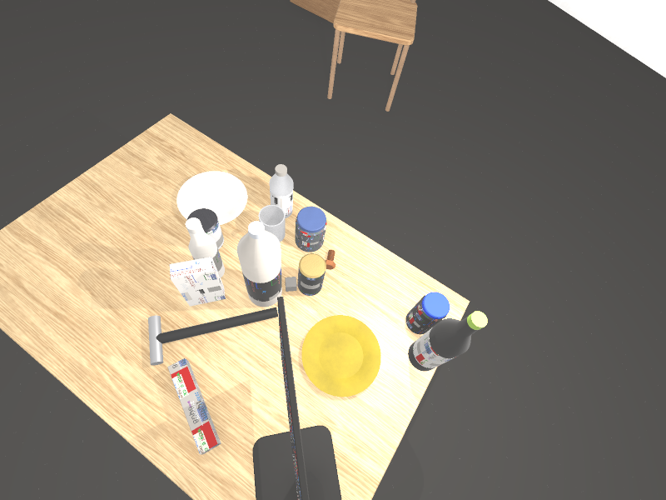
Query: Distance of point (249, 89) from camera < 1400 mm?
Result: No.
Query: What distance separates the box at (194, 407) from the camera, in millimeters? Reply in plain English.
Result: About 744 mm.
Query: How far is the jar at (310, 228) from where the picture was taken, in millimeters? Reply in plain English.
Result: Roughly 896 mm from the viewpoint.
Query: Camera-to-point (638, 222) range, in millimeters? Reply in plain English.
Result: Depth: 2058 mm.
